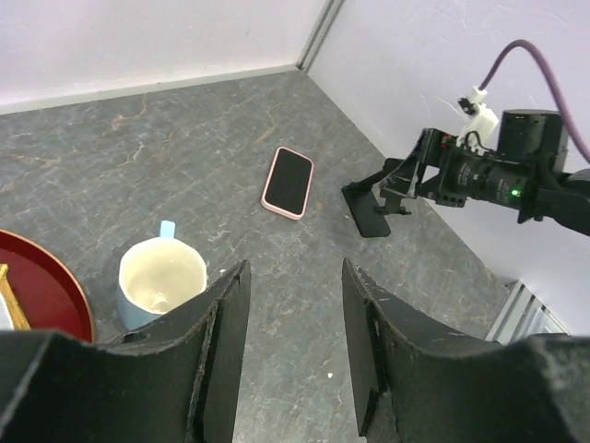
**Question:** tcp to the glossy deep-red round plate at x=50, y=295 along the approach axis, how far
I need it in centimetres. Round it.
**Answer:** Depth-wise, along the approach, the glossy deep-red round plate lies in front of the fingers by 11 centimeters.

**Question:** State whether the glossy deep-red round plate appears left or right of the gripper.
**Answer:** Compared with the jaws, the glossy deep-red round plate is off to the left.

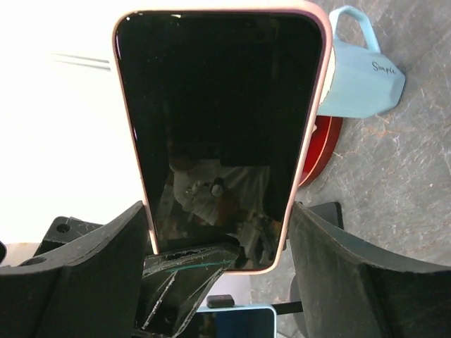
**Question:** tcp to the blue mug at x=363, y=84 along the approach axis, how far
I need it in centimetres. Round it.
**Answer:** Depth-wise, along the approach, the blue mug at x=363, y=84 lies in front of the fingers by 17 centimeters.

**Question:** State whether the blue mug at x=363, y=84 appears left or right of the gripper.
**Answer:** Compared with the jaws, the blue mug at x=363, y=84 is off to the right.

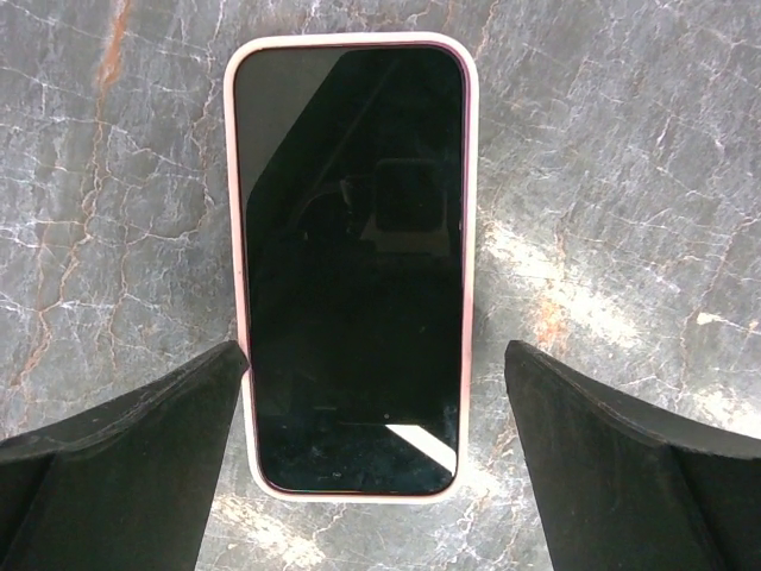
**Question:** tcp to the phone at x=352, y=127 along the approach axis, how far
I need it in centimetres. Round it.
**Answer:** Depth-wise, along the approach, the phone lies in front of the fingers by 5 centimeters.

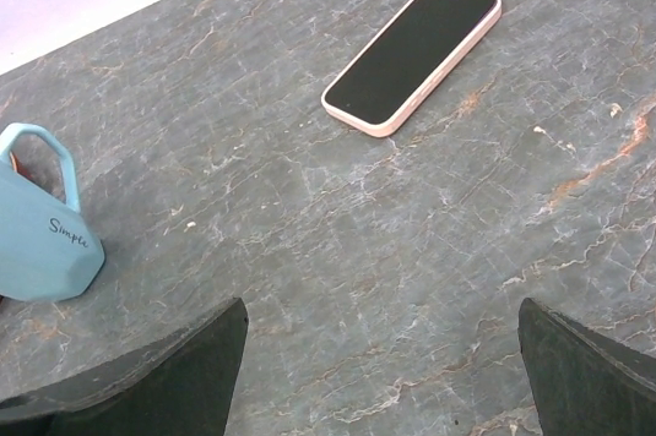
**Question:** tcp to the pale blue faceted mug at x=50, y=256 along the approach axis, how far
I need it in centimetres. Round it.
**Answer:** Depth-wise, along the approach, the pale blue faceted mug lies in front of the fingers by 13 centimeters.

